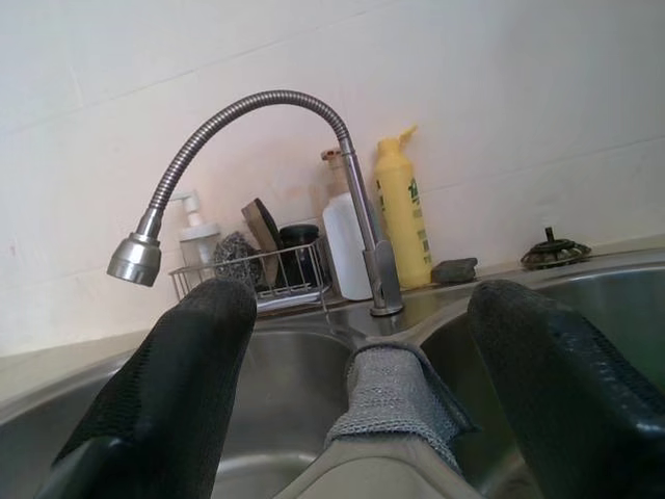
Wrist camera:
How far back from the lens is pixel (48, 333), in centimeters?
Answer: approximately 71.2 cm
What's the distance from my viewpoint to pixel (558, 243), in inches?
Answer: approximately 19.7 in
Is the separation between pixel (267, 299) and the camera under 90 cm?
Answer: yes
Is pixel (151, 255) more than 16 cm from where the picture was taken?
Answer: yes
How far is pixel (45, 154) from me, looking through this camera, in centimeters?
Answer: approximately 66.4 cm
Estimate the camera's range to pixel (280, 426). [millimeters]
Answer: approximately 521 mm
